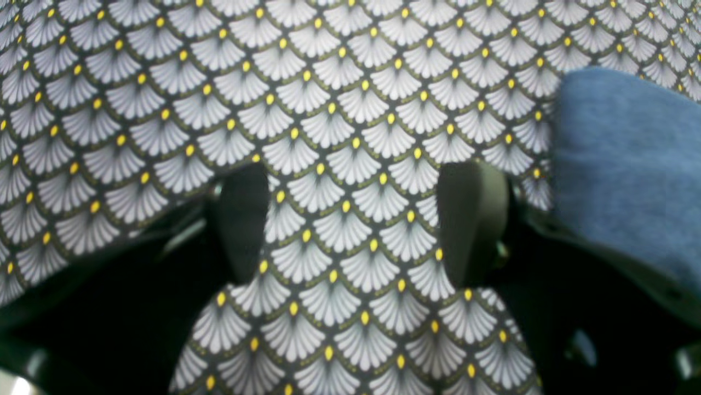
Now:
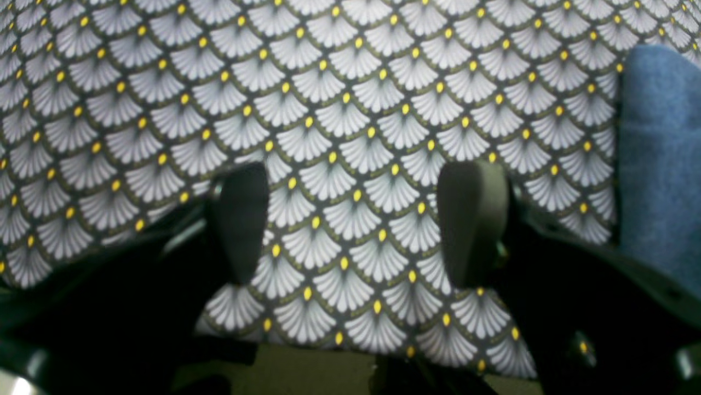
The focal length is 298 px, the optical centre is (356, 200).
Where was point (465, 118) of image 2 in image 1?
[450, 125]
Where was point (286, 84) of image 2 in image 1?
[270, 96]
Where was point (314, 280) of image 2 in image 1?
[301, 294]
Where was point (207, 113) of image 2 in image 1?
[190, 128]
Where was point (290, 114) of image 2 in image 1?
[275, 126]
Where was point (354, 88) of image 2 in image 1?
[338, 97]
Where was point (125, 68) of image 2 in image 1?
[102, 84]
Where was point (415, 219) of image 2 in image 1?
[406, 228]
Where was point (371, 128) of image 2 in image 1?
[356, 139]
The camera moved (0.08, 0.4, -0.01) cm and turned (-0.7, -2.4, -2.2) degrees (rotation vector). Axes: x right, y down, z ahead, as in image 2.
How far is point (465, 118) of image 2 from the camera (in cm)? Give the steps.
Match in image 1: (450, 125)
Lens distortion: small
With the camera's turn undone = (450, 125) rotated by (0.7, 2.4, 2.2) degrees = (467, 124)
Parallax in y = 124 − 118 = 6 px, too small to triangulate
Estimated depth ≈ 18.9 cm
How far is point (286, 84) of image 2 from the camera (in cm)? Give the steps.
Match in image 1: (270, 96)
Lens distortion: small
With the camera's turn undone = (270, 96) rotated by (0.7, 2.4, 2.2) degrees = (287, 90)
Parallax in y = 90 − 84 = 6 px, too small to triangulate
Estimated depth ≈ 18.9 cm
